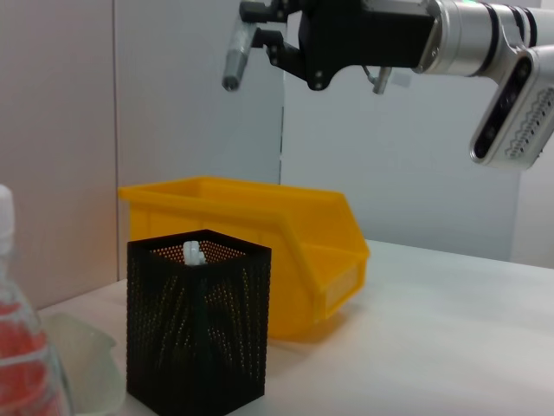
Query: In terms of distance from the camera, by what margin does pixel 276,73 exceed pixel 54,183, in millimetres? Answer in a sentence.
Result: Measured from the camera, pixel 276,73 sits behind pixel 54,183 by 375 millimetres.
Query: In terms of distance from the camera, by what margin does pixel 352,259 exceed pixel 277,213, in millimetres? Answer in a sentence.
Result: Measured from the camera, pixel 352,259 sits behind pixel 277,213 by 93 millimetres.
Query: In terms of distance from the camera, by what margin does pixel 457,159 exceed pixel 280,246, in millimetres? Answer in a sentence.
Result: Measured from the camera, pixel 457,159 sits behind pixel 280,246 by 435 millimetres.
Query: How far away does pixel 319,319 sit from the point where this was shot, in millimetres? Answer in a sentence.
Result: The distance between the camera and pixel 319,319 comes out to 451 millimetres.
